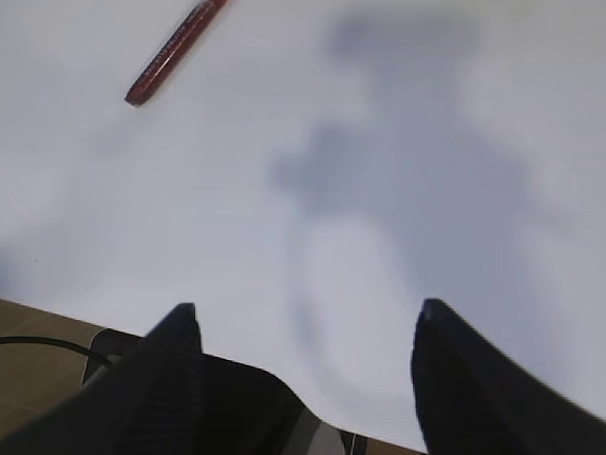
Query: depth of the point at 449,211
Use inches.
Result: Approx. 13.8 in.
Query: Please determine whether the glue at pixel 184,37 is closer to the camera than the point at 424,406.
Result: Nope.
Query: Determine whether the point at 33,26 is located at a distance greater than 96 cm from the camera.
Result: Nope.
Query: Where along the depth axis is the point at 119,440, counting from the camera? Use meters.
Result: Approx. 0.073 m.
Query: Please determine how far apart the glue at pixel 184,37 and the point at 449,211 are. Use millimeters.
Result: Approx. 226 mm.
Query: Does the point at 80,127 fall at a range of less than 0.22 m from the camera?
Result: Nope.
